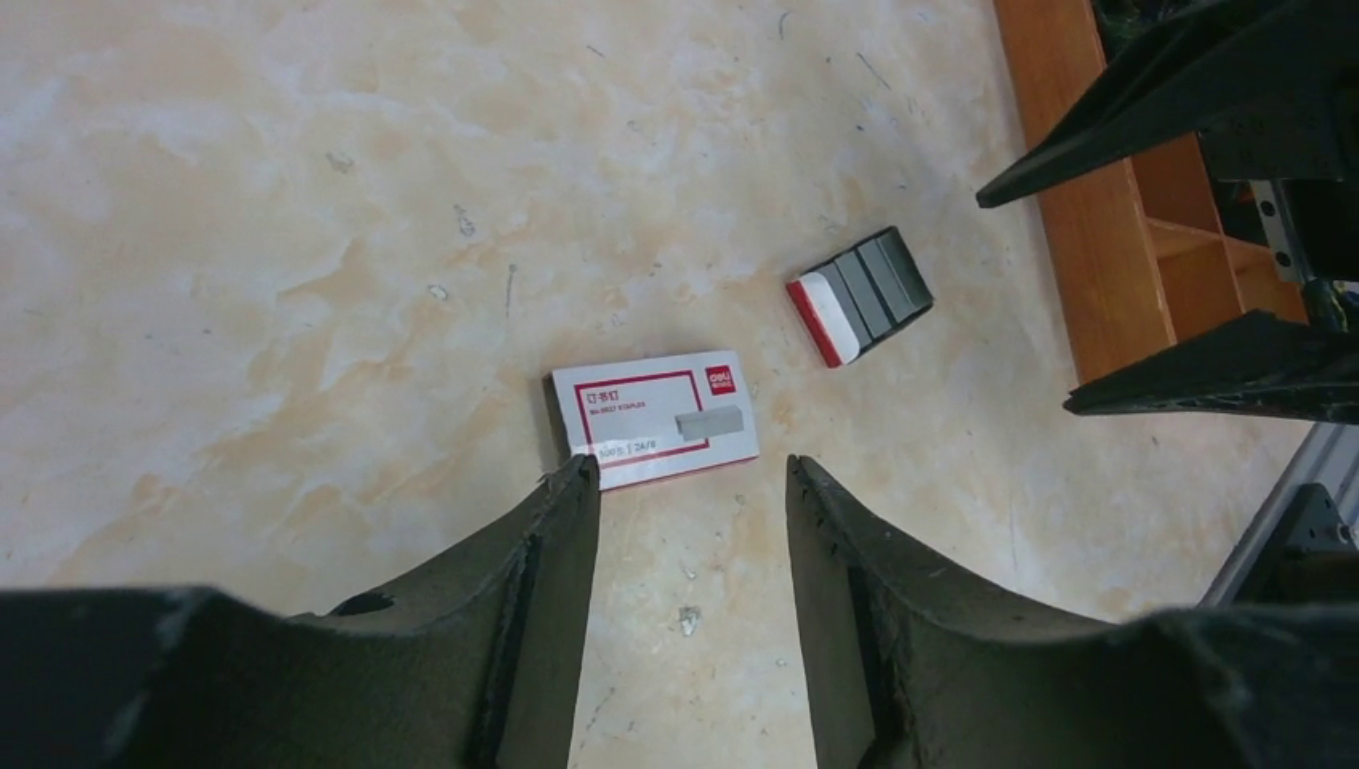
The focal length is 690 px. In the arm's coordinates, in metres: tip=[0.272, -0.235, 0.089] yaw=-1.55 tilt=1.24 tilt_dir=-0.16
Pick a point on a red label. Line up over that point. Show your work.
Red label: at (720, 372)
Going straight down, the gripper lands at: (576, 517)
Gap right in the image ≈ 0.044 m
Gap up in the image ≈ 0.051 m
Image right, in the arm's axes = (cos(yaw), sin(yaw)) = (cos(-1.55), sin(-1.55)) = (0.021, -1.000)
Image up, in the arm's axes = (-sin(yaw), cos(yaw)) = (1.000, 0.021)
Move = gap right × image right + gap up × image up = 0.044 × (0.021, -1.000) + 0.051 × (1.000, 0.021) = (0.052, -0.043) m
Target = tip + move = (0.272, -0.235) + (0.052, -0.043) = (0.324, -0.278) m
Length of the move = √(0.052² + (-0.043)²) = 0.067 m
Already lined up (within 0.02 m)? 0.067 ≥ 0.02, so no
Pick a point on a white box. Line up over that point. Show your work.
White box: at (657, 415)
Going straight down, the gripper lands at: (576, 517)
Gap right in the image ≈ 0.021 m
Gap up in the image ≈ 0.032 m
Image right, in the arm's axes = (cos(yaw), sin(yaw)) = (cos(-1.55), sin(-1.55)) = (0.021, -1.000)
Image up, in the arm's axes = (-sin(yaw), cos(yaw)) = (1.000, 0.021)
Move = gap right × image right + gap up × image up = 0.021 × (0.021, -1.000) + 0.032 × (1.000, 0.021) = (0.032, -0.020) m
Target = tip + move = (0.272, -0.235) + (0.032, -0.020) = (0.304, -0.255) m
Length of the move = √(0.032² + (-0.020)²) = 0.038 m
Already lined up (within 0.02 m)? 0.038 ≥ 0.02, so no
